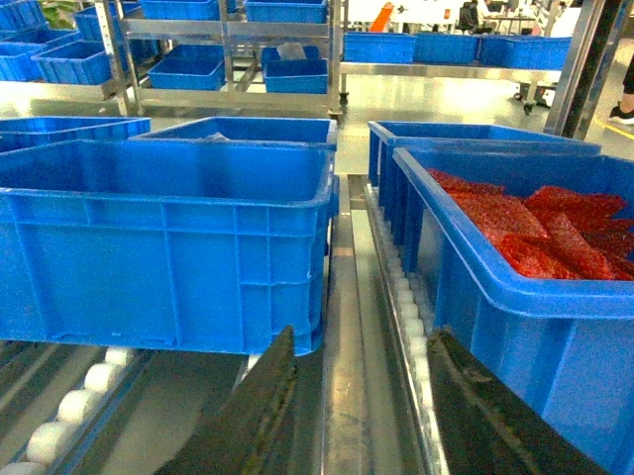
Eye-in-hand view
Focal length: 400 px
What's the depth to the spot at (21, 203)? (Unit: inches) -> 13.2 inches
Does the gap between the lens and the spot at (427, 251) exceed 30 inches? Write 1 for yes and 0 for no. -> 0
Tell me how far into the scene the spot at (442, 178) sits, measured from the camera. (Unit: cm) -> 61.9 centimeters
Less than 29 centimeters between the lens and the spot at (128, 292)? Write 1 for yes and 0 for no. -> 0
